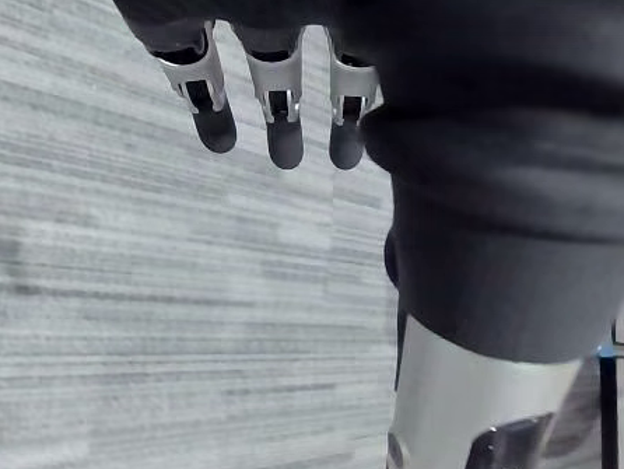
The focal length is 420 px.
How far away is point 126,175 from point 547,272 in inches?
23.70

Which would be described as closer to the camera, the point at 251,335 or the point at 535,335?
the point at 535,335

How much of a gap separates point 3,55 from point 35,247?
22.2 cm

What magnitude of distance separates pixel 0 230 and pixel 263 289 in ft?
1.08

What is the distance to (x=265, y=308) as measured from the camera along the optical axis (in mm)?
684

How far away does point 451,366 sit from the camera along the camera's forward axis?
0.07m

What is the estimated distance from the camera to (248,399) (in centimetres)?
66.5

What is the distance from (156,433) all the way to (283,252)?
299 mm

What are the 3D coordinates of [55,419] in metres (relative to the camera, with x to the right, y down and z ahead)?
(-0.295, 0.213, 0.541)

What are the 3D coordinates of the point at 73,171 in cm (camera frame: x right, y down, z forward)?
(-28.9, -7.9, 55.8)

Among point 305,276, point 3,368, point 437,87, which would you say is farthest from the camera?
point 305,276

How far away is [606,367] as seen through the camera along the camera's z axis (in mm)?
1329

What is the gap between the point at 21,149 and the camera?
53.2cm

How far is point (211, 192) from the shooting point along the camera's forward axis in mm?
645

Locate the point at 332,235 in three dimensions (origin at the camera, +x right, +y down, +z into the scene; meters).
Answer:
(0.037, 0.001, 0.758)

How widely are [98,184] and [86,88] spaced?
0.12 metres

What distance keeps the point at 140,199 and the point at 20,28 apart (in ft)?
0.77

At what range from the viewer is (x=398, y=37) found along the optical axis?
0.05 m

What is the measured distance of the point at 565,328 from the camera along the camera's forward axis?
0.06 meters

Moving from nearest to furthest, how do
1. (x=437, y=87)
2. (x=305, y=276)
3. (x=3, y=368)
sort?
1. (x=437, y=87)
2. (x=3, y=368)
3. (x=305, y=276)

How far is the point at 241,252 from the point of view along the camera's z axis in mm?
667

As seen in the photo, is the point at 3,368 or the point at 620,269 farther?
the point at 3,368

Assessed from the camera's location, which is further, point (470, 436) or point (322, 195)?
point (322, 195)
